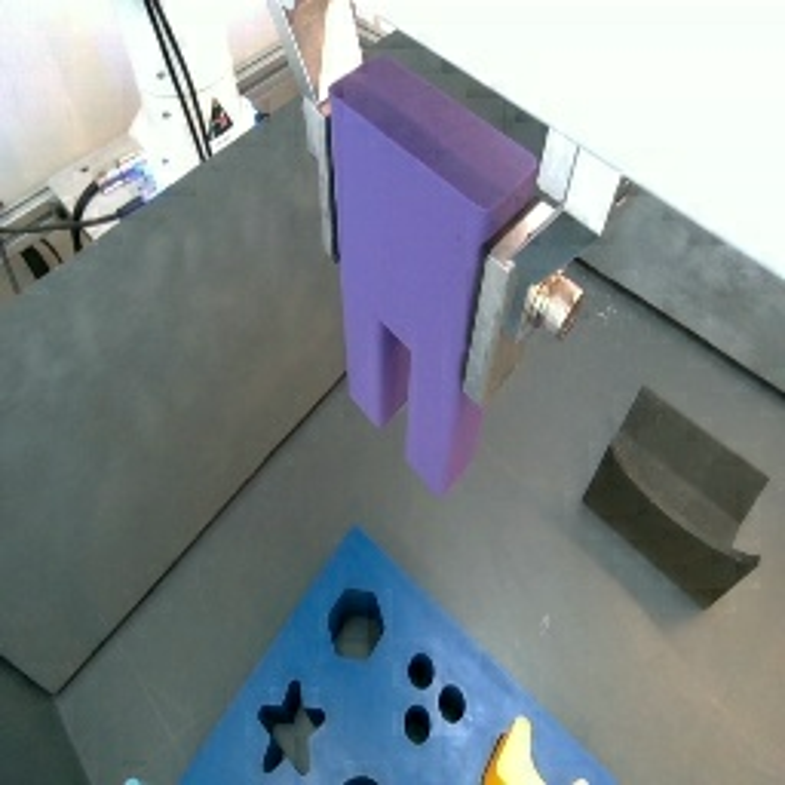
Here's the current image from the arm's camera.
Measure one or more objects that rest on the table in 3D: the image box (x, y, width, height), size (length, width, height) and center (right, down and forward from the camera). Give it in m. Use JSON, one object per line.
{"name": "black curved block", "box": [586, 389, 181, 218], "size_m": [0.118, 0.111, 0.065], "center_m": [0.258, 0.062, 0.434]}

